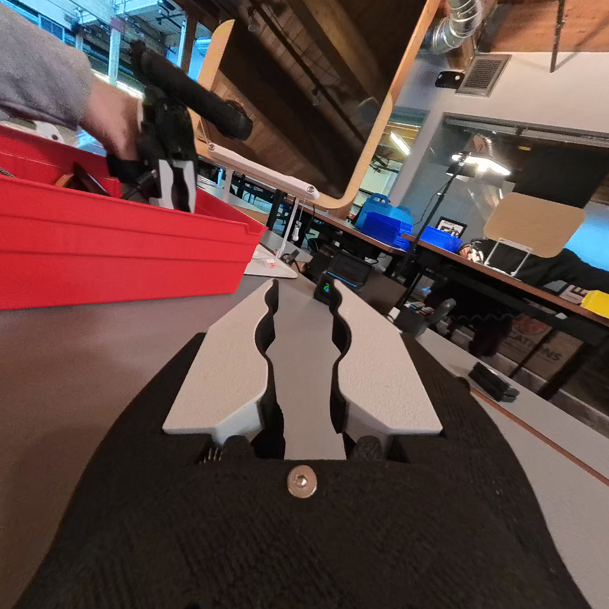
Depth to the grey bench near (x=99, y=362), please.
About 18.6 centimeters
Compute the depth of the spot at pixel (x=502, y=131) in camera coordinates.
About 309.6 centimeters
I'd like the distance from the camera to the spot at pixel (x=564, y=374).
About 144.8 centimeters
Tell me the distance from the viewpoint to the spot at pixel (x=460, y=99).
About 320.5 centimeters
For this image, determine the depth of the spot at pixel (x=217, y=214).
About 38.3 centimeters
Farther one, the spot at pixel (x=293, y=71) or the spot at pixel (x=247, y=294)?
The spot at pixel (x=293, y=71)
